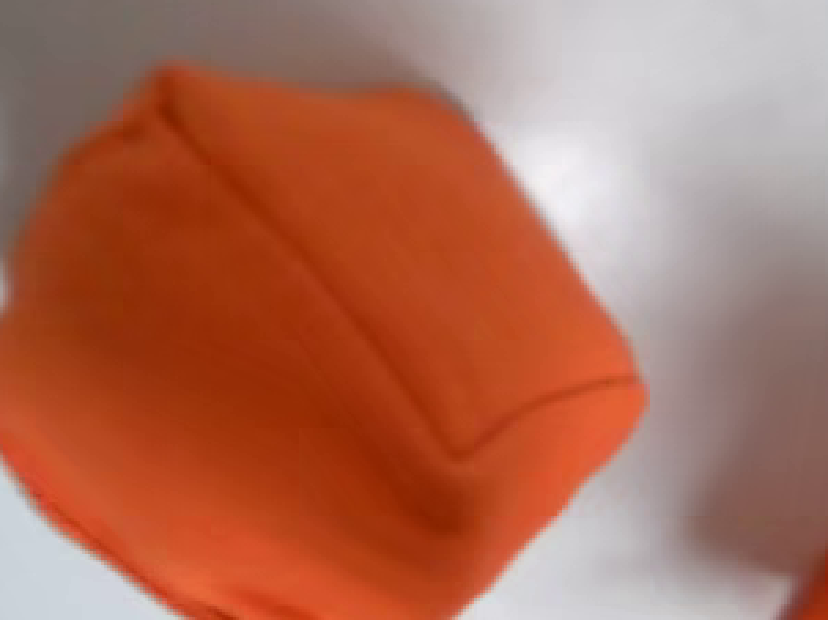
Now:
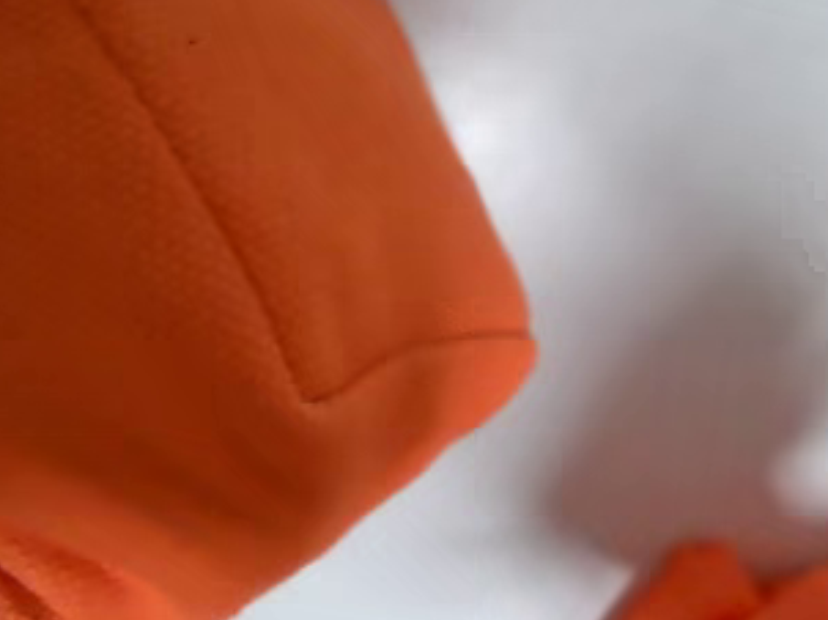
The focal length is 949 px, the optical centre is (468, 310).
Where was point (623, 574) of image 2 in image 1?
[784, 585]
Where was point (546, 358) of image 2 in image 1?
[659, 393]
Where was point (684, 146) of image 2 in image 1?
[760, 184]
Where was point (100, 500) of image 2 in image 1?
[306, 561]
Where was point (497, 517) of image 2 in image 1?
[652, 544]
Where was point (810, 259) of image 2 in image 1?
out of view
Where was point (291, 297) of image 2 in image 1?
[427, 382]
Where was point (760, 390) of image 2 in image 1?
out of view
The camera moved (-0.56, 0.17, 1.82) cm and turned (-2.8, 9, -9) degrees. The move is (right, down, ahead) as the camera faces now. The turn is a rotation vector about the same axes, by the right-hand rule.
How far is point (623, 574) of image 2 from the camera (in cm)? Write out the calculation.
Same point in image 1: (784, 585)
Lens distortion: small
With the camera's turn undone = (784, 585) rotated by (2.8, -9, 9) degrees = (582, 559)
Disparity in x = 582 − 623 = -41 px
Pixels from centre = 582 − 468 = 114 px
Depth = (focal length × move right − pixels from centre × move ahead) ÷ disparity = (949 × (-0.56) − 114 × 1.82) ÷ (-41) = (-531.44 − 207.48) ÷ (-41) = -738.92 ÷ (-41) = 18.0 cm
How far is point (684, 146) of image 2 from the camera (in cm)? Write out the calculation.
Same point in image 1: (760, 184)
Lens distortion: small
With the camera's turn undone = (760, 184) rotated by (2.8, -9, 9) degrees = (624, 177)
Disparity in x = 624 − 684 = -60 px
Pixels from centre = 624 − 468 = 156 px
Depth = (focal length × move right − pixels from centre × move ahead) ÷ disparity = (949 × (-0.56) − 156 × 1.82) ÷ (-60) = (-531.44 − 283.92) ÷ (-60) = -815.36 ÷ (-60) = 13.6 cm
